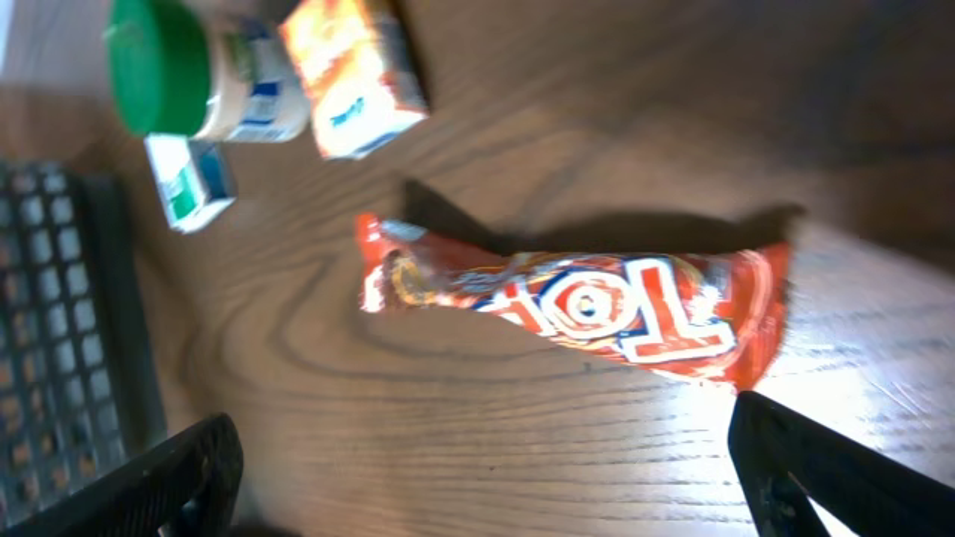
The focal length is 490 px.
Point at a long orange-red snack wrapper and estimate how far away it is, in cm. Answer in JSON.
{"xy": [678, 315], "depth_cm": 14.5}
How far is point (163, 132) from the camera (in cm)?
23.2
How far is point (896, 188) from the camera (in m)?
0.128
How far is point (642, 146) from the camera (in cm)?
16.8
